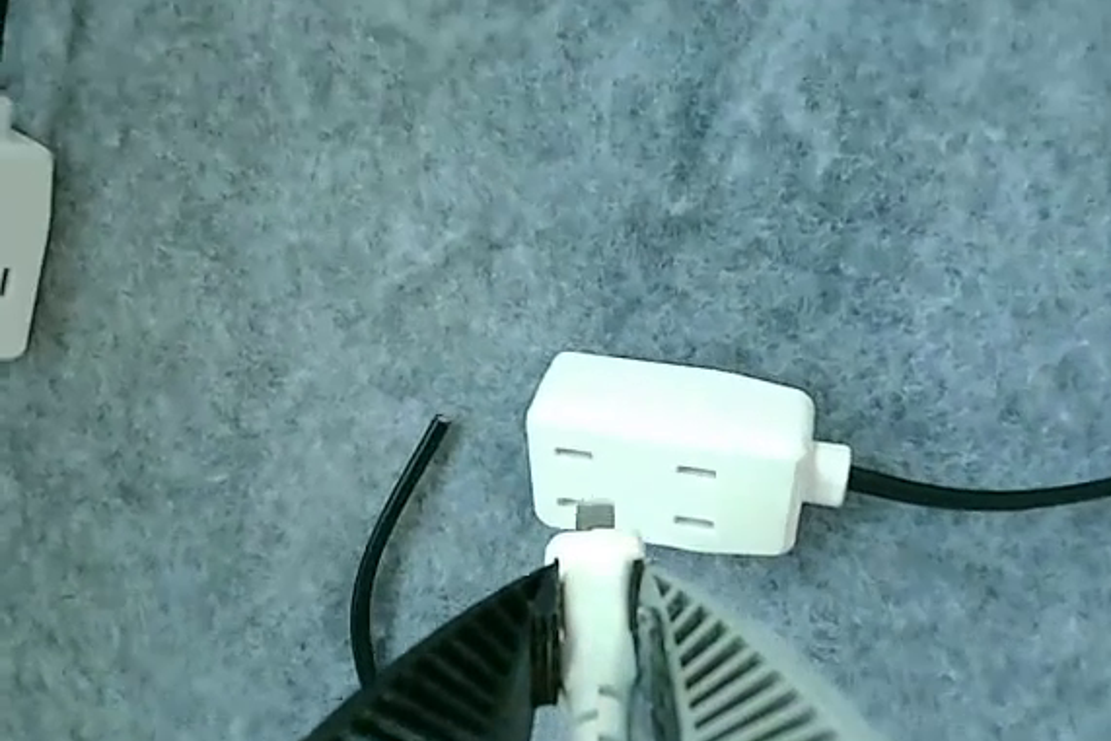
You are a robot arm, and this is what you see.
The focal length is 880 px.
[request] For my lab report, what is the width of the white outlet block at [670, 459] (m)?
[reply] approx. 0.031 meters
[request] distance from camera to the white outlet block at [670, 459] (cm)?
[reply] approx. 14.2 centimeters
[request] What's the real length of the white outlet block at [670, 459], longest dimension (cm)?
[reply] approx. 5.4 centimeters
